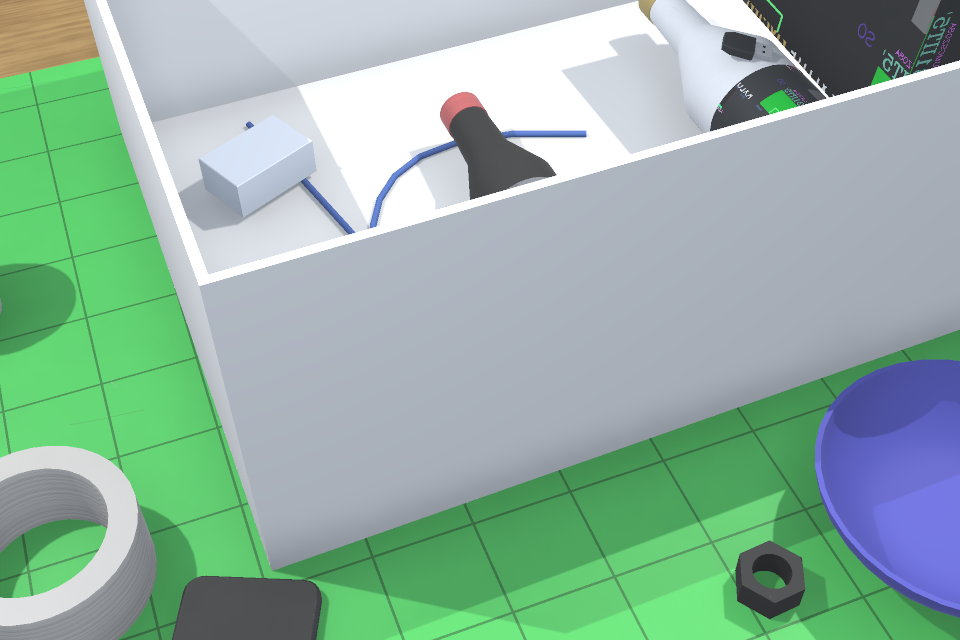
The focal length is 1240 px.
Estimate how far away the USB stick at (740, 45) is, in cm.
82.7
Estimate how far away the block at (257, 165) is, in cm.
84.2
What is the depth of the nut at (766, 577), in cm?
60.3
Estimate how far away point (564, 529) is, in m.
0.676
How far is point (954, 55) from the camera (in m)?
0.739
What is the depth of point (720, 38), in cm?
85.5
